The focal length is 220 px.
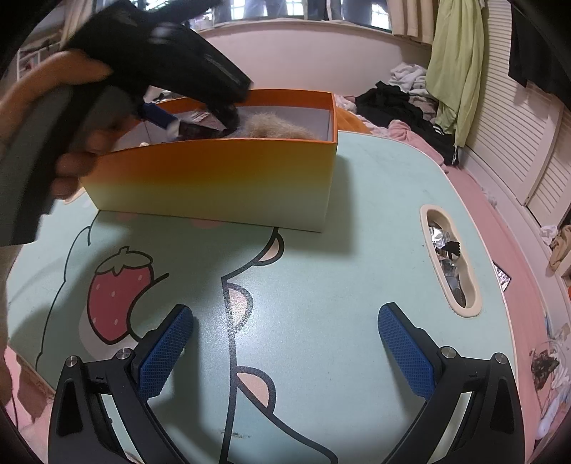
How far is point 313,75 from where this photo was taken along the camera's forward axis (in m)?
1.050

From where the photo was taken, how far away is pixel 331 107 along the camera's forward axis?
0.553 ft

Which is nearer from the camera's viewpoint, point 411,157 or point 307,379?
point 307,379

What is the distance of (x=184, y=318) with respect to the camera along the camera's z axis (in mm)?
97

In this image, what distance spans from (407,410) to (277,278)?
108 millimetres

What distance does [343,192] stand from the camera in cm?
17.8

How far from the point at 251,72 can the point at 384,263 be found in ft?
4.776

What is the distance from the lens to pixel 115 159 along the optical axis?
4.70 inches

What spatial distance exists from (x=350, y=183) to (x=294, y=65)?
4.321 feet

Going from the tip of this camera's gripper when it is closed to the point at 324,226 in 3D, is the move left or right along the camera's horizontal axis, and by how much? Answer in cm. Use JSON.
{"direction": "right", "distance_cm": 2.7}

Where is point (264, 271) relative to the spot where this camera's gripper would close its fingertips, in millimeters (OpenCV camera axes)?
(-14, -19, 3)

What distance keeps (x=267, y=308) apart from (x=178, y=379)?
0.211ft

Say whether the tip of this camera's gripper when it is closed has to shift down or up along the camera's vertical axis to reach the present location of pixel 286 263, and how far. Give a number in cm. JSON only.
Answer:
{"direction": "up", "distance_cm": 2.4}

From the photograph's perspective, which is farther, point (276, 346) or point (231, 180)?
point (231, 180)

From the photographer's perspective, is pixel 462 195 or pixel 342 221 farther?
pixel 462 195

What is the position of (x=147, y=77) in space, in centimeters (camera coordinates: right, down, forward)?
(-6.9, -8.2, 6.9)

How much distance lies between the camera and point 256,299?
4.74 inches

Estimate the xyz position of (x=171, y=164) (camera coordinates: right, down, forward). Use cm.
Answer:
(-7.2, -5.0, 12.1)

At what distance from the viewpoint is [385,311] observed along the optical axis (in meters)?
0.099

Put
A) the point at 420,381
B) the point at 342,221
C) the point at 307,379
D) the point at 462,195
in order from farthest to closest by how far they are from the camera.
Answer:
the point at 462,195, the point at 342,221, the point at 307,379, the point at 420,381

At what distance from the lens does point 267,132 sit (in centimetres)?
10.8

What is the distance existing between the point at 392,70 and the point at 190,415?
5.129 feet

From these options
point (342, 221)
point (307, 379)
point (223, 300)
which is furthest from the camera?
point (342, 221)

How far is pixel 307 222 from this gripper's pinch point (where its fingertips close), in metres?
0.054

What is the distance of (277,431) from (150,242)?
151mm

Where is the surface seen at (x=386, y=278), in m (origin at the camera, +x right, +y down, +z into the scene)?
(0.063, 0.022, 0.127)

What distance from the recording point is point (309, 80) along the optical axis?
1081 millimetres
